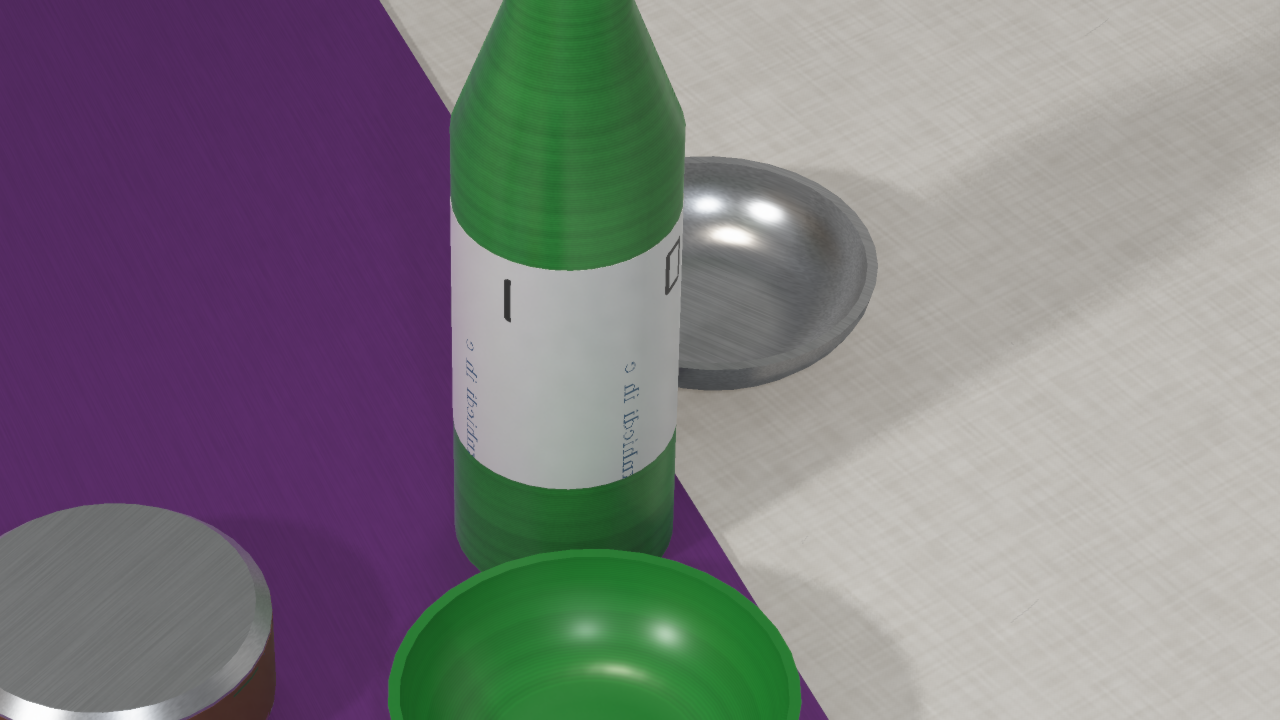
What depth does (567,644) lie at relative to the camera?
118.2cm

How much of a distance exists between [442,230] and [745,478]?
135 millimetres

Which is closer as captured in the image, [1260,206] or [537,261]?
[537,261]

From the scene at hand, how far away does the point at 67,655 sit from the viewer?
1140mm

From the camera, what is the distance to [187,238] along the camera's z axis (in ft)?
4.331

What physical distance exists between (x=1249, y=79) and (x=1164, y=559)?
0.724ft

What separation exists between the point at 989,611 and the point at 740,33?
0.868 ft

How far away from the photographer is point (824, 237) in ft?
4.274

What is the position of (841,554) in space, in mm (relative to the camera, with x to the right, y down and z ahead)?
(55, 53, 1228)

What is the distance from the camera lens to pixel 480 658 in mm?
1173

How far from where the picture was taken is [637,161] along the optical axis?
1.121 m

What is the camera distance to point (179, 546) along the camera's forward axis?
1171 mm

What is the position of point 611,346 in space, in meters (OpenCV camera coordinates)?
(-0.007, -0.003, 1.153)

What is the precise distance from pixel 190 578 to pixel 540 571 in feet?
0.301

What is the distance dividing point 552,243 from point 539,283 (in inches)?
0.55

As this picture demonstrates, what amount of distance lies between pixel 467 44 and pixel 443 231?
0.312 ft

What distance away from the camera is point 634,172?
3.678 feet

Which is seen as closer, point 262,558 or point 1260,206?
point 262,558

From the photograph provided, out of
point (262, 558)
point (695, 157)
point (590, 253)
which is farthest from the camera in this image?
point (695, 157)

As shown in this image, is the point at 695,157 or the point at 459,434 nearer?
the point at 459,434

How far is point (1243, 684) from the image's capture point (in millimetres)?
1193

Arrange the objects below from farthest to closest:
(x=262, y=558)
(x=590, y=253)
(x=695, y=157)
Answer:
(x=695, y=157) > (x=262, y=558) > (x=590, y=253)

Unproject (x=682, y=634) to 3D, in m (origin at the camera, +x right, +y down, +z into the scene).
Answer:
(0.011, 0.072, 1.179)
